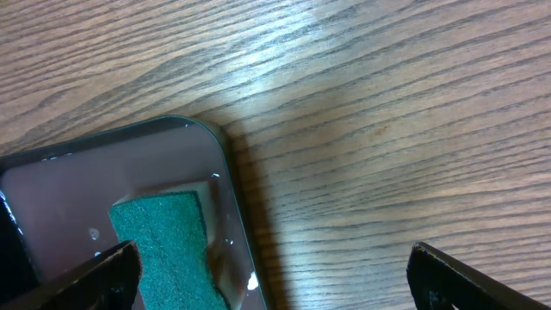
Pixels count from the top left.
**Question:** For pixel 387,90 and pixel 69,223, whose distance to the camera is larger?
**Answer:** pixel 69,223

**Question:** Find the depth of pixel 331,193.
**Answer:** 18.0 cm

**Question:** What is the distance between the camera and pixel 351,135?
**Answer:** 17.1 cm

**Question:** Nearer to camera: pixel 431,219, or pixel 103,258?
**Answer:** pixel 103,258

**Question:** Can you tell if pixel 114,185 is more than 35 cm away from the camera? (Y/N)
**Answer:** N

